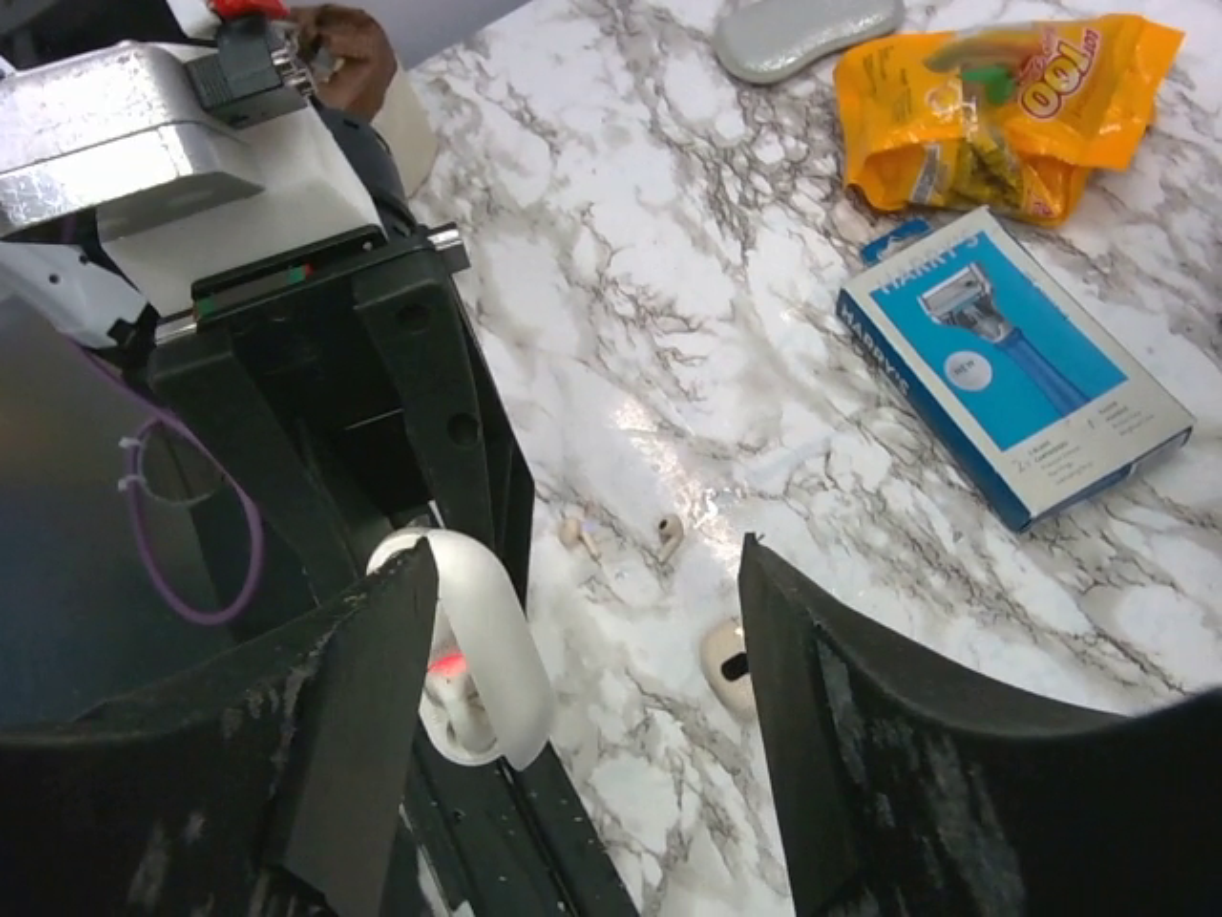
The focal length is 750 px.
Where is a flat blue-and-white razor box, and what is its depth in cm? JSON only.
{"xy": [1012, 365], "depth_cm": 45.8}
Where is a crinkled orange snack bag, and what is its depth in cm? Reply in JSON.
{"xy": [993, 106], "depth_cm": 49.1}
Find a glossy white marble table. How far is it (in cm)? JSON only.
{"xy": [631, 287], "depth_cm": 56.1}
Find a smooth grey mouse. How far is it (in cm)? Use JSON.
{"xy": [802, 29], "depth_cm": 60.6}
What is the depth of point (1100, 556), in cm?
43.6
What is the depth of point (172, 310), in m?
0.188
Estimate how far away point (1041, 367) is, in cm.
45.4
